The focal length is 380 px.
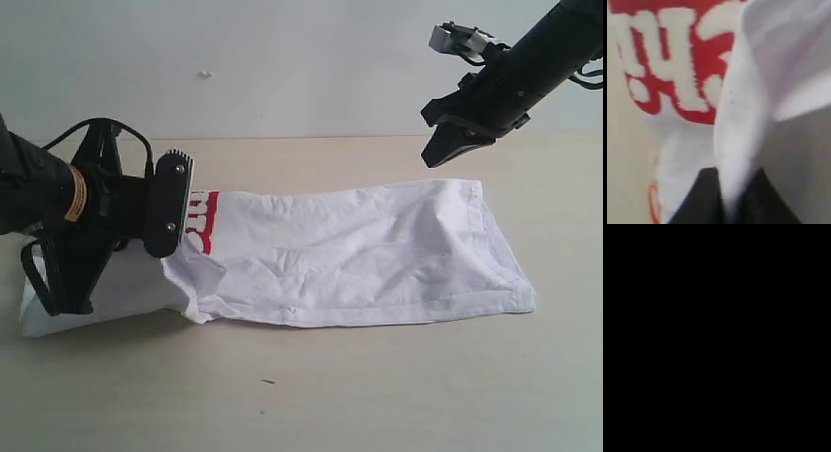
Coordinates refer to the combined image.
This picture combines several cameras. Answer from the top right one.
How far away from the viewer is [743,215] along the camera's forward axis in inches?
3.68

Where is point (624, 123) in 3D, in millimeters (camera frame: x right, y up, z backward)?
(-96, -12, -395)

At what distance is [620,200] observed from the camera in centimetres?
46.2

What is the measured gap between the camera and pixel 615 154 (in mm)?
432

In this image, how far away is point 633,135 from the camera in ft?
1.291

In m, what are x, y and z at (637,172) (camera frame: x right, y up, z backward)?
(-0.086, -0.065, -0.415)

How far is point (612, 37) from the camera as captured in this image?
1.154 ft

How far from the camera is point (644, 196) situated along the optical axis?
424mm

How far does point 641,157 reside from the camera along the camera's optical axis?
0.398 meters

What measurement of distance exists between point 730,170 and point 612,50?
27.9cm

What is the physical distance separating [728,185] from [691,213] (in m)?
0.016

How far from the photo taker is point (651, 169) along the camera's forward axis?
39.5 centimetres

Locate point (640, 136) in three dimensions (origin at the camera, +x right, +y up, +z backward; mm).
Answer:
(-78, -25, -386)

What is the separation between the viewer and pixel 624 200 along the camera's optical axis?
45.7 centimetres
